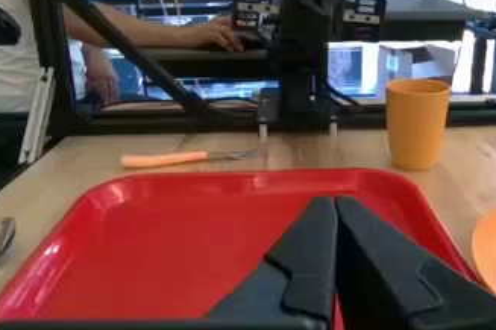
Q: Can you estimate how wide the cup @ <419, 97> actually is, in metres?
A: Measured across, the cup @ <419, 97> comes to 0.069 metres.
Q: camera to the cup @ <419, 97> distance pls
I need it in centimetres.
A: The camera sees the cup @ <419, 97> at a depth of 57.9 centimetres.
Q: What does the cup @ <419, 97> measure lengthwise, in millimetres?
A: The physical length of the cup @ <419, 97> comes to roughly 116 millimetres.
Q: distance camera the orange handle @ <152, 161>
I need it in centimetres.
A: The distance from the camera to the orange handle @ <152, 161> is 64.4 centimetres.
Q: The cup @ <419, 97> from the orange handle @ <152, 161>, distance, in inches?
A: Between the cup @ <419, 97> and the orange handle @ <152, 161>, the distance is 13.6 inches.
